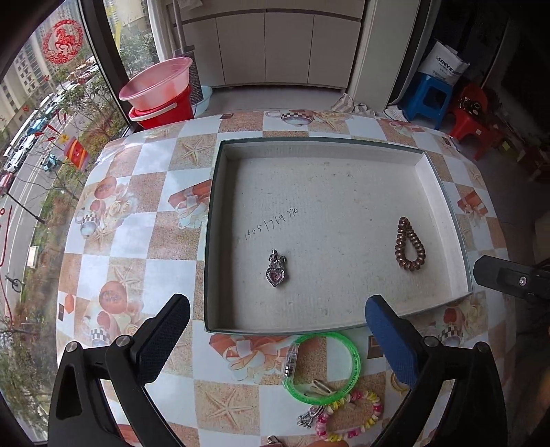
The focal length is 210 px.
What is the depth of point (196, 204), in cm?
24.0
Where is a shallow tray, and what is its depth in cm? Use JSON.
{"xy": [219, 241], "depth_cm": 21.4}
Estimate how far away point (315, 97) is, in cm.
123.9
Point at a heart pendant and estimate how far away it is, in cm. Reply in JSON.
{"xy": [276, 270], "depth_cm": 19.9}
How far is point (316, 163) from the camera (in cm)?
25.9
